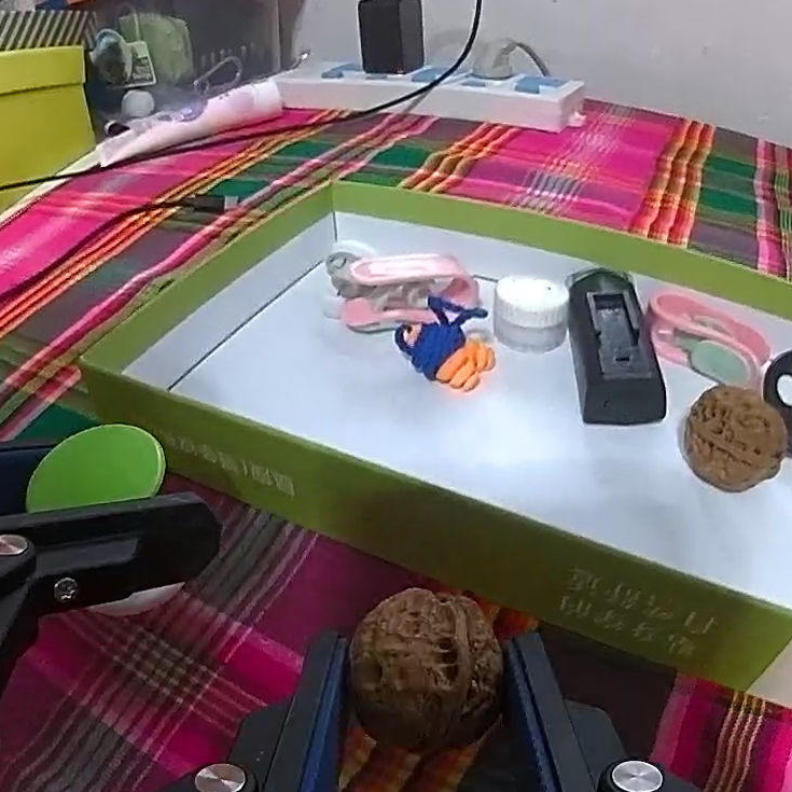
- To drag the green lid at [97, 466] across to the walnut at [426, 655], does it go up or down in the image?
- Down
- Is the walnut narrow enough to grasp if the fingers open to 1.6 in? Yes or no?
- Yes
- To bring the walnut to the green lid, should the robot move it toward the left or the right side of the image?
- Left
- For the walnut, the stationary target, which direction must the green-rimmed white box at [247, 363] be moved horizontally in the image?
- Right
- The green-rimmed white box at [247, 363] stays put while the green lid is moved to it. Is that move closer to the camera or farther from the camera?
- Farther
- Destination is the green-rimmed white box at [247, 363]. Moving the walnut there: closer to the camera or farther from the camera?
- Farther
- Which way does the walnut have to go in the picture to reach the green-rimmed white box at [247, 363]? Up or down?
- Up
